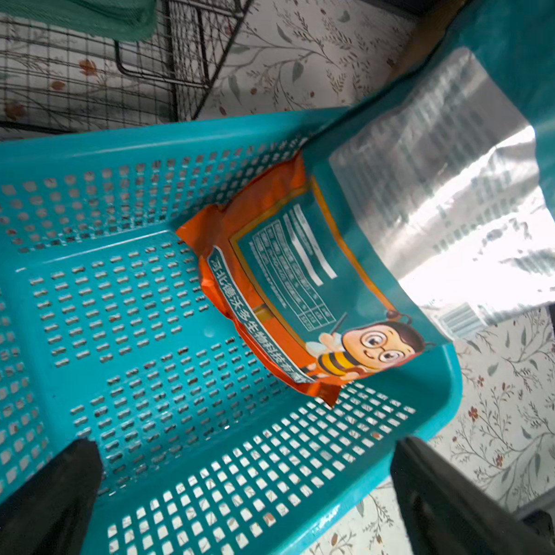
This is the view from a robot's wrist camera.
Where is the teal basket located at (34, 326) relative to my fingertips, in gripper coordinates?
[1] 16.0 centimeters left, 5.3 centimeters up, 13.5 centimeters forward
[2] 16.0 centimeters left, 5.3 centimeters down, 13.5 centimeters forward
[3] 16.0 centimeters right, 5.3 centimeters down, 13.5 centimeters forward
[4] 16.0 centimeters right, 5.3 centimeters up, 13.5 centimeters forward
2

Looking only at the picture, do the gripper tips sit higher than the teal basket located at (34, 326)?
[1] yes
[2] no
2

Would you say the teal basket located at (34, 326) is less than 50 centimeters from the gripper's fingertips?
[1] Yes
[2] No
1

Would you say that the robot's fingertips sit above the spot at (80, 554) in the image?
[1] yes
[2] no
1

